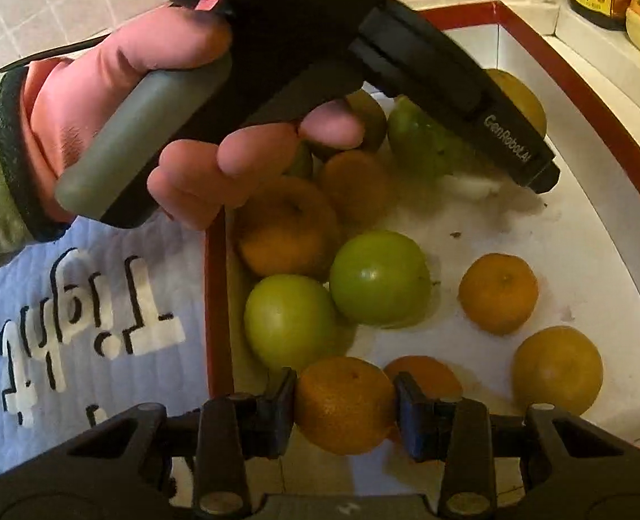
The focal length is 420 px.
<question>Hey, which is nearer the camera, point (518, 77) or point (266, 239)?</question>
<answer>point (266, 239)</answer>
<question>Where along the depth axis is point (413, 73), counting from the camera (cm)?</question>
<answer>11.1</answer>
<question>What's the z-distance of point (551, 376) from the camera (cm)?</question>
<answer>15.4</answer>
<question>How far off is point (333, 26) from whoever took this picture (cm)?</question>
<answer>10.9</answer>
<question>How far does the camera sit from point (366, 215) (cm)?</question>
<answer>24.0</answer>
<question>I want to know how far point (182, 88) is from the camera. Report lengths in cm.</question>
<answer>12.7</answer>
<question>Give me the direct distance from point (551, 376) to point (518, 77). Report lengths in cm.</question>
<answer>22.3</answer>
